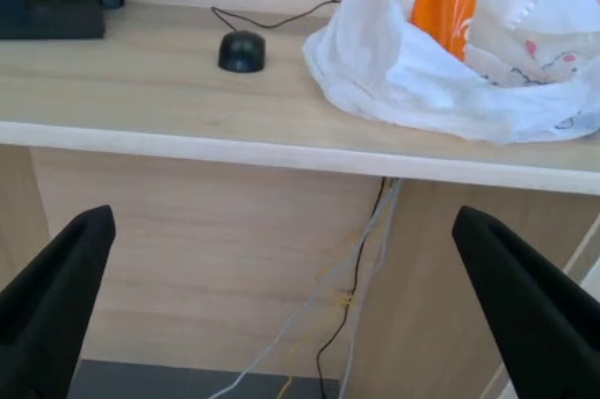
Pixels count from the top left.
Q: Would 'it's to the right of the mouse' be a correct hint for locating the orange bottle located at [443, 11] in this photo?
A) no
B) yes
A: B
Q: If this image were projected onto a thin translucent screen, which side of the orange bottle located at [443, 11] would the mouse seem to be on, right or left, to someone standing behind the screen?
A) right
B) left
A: A
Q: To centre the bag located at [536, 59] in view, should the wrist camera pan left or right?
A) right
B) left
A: A
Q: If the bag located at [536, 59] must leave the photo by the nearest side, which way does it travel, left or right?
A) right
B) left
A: A
